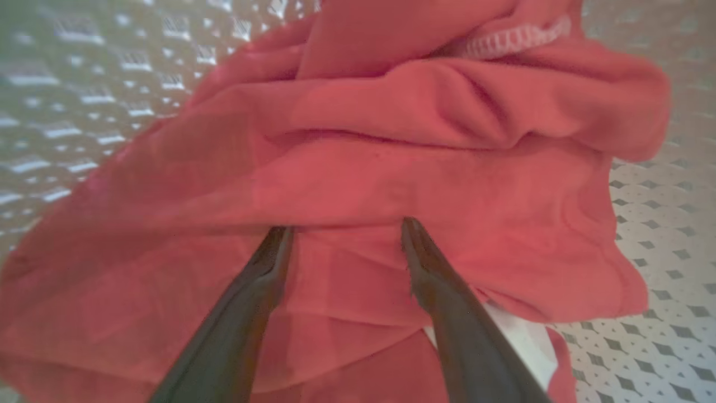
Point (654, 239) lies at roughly 0.213 m from the camera.
